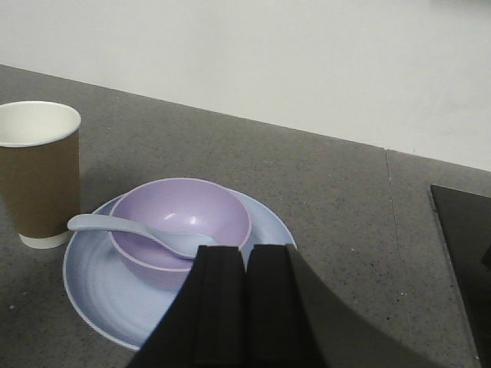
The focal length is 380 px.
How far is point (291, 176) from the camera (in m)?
0.559
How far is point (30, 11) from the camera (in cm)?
72.2
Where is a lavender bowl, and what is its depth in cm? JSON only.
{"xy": [176, 205], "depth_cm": 41.3}
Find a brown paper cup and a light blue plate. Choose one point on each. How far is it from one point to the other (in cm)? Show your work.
Brown paper cup: pixel (40, 178), depth ≈ 33.9 cm
Light blue plate: pixel (123, 308), depth ≈ 32.9 cm
Offset across the image ≈ 13.7 cm
Depth offset = 33.9 - 32.9 = 1.0 cm
Total distance = sqrt(offset across the image^2 + depth offset^2) = sqrt(13.7^2 + 1.0^2) = 13.7 cm
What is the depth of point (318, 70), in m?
0.641
